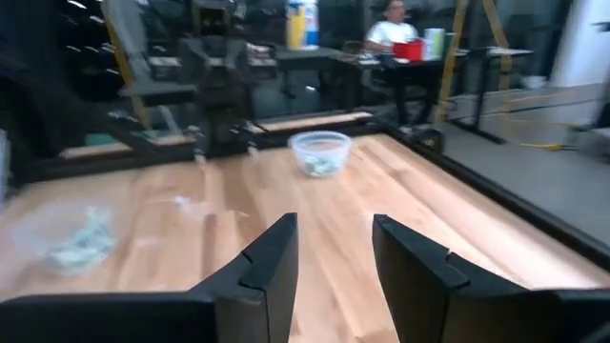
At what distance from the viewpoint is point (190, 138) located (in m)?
0.728

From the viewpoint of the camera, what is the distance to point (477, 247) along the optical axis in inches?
14.20

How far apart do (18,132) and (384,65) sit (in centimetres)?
226.8

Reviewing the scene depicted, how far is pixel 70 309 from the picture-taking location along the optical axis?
3.4 cm

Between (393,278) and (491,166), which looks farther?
(491,166)

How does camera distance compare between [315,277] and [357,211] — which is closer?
[315,277]

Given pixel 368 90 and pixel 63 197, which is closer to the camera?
pixel 63 197

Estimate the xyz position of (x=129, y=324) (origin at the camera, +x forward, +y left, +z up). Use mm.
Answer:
(35, 21, -18)

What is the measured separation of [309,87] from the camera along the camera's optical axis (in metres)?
3.158

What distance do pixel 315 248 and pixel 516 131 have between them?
11.000 ft

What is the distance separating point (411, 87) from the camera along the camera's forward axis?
9.037 feet

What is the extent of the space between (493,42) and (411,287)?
11.956ft

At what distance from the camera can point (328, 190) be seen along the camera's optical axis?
503 millimetres

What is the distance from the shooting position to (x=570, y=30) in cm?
379.6

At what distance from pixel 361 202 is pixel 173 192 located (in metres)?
0.313

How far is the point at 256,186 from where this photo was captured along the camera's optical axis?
0.529m

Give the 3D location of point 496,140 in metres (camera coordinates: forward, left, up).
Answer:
(2.929, -1.768, 0.302)
